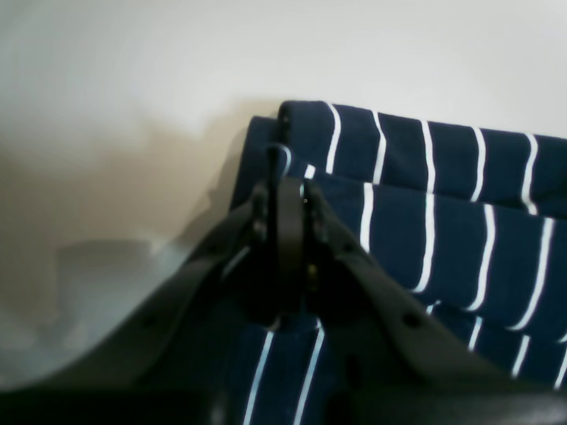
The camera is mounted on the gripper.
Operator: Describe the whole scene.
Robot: A dark navy fabric item with thin white stripes lies in folds on a plain, light-coloured surface. A dark, out-of-focus shape, probably part of the gripper, reaches up from the bottom of the view and overlaps the cloth. The left side of the surface is empty and shaded.
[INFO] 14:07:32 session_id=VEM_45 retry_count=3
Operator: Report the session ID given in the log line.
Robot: The session ID is VEM_45.
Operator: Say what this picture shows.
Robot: A dark navy cloth with white stripes lies folded on a pale surface, with a blurry dark shape in front of it.
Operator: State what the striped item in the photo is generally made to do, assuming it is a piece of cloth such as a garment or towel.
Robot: Wearing, covering or wiping
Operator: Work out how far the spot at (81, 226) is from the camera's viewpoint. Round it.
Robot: About 17cm.
